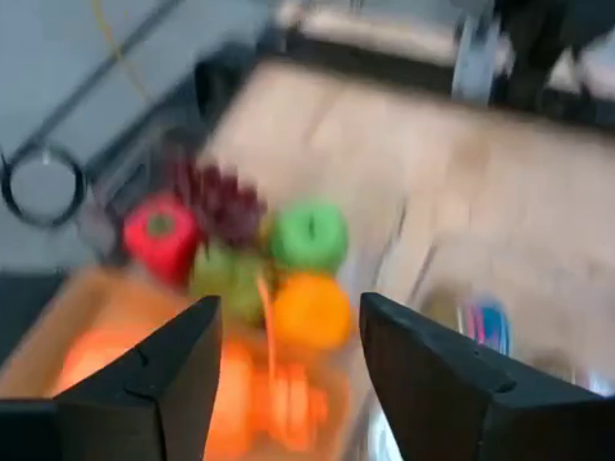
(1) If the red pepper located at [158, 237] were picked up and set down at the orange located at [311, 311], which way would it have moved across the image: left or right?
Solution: right
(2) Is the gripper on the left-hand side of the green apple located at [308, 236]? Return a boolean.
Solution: True
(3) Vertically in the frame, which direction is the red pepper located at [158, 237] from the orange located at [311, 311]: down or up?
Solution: up
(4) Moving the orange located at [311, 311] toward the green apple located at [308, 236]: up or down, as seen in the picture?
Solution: up
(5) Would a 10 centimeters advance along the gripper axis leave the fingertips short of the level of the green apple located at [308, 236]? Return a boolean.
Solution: True
